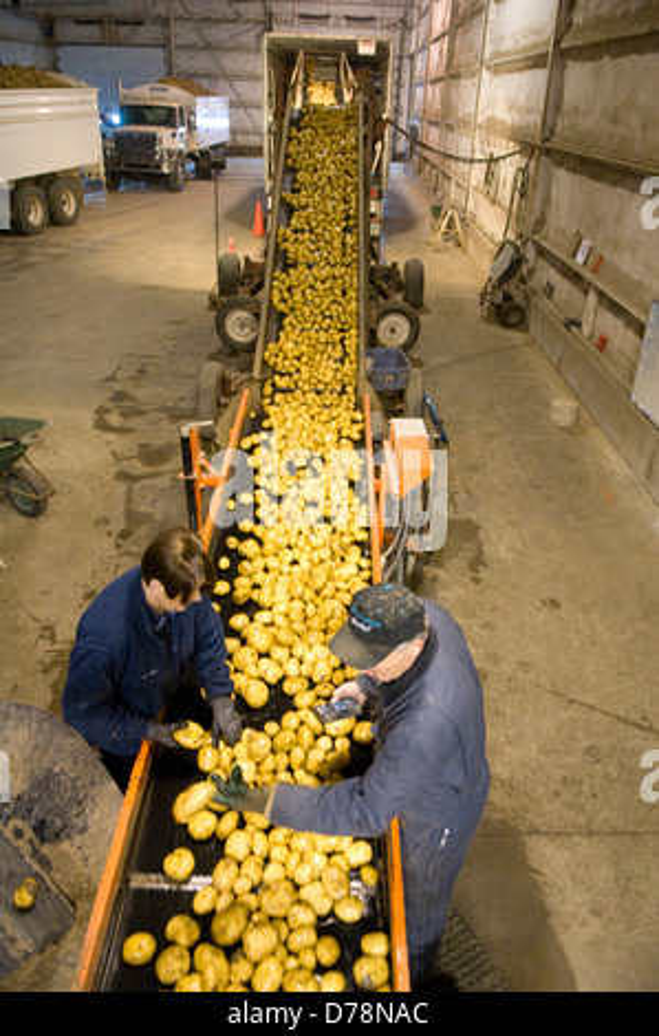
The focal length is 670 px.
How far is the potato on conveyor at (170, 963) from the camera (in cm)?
221.9
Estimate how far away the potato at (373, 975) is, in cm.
224.0
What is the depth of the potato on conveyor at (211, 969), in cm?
220.5
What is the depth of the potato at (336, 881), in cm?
247.7
